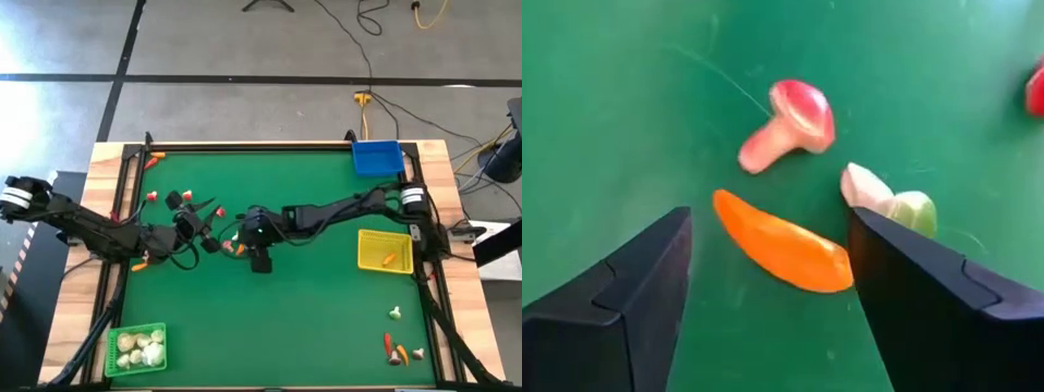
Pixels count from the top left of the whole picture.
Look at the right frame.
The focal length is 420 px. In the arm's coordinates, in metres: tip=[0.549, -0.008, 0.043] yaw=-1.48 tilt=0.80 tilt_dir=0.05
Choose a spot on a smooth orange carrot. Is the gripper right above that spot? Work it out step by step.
Smooth orange carrot: at (782, 244)
Where the gripper would land: (767, 257)
Offset right in the image ≈ 0.005 m
Offset up in the image ≈ 0.004 m
Image right, in the arm's axes = (cos(yaw), sin(yaw)) = (cos(-1.48), sin(-1.48)) = (0.091, -0.996)
Image up, in the arm's axes = (-sin(yaw), cos(yaw)) = (0.996, 0.091)
Move = offset right × image right + offset up × image up = 0.005 × (0.091, -0.996) + 0.004 × (0.996, 0.091) = (0.004, -0.005) m
New position = tip + move = (0.549, -0.008) + (0.004, -0.005) = (0.553, -0.013) m
Length of the move = √(0.004² + (-0.005)²) = 0.006 m
Lined up (within 0.02 m)? 0.006 < 0.02, so yes
